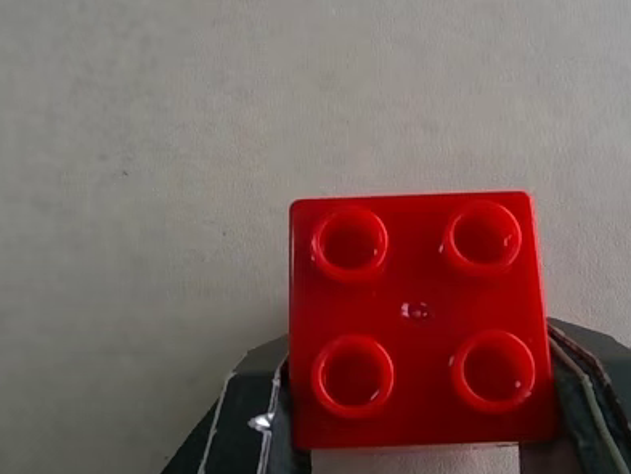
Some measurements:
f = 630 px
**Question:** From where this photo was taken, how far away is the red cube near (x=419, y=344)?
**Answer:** Roughly 7.7 cm.

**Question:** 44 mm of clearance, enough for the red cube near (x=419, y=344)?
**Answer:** yes

